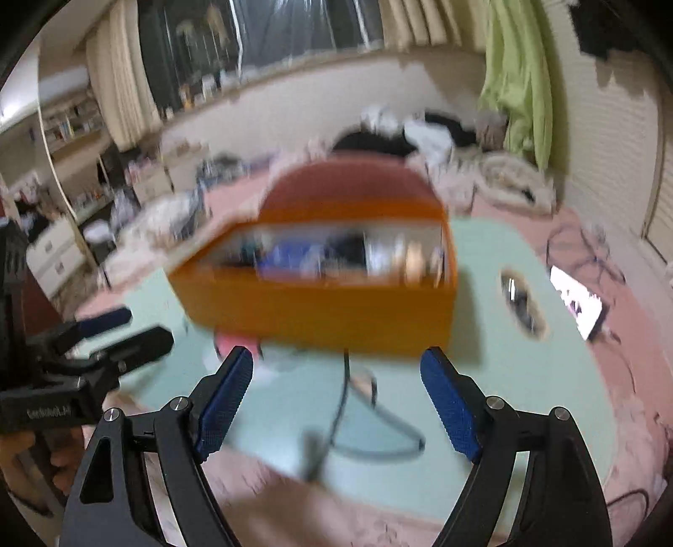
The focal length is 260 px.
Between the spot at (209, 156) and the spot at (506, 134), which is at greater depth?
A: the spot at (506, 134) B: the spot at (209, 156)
B
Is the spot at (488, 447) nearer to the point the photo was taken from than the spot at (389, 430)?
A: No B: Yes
B
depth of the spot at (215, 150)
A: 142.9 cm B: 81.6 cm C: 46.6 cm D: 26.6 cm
A
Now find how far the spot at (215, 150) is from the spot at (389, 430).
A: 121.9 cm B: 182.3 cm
B
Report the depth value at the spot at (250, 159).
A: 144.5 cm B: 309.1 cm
A
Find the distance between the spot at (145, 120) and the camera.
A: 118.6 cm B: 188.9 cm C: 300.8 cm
A
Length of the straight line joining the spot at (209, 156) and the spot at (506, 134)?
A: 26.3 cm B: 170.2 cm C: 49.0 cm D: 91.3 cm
B
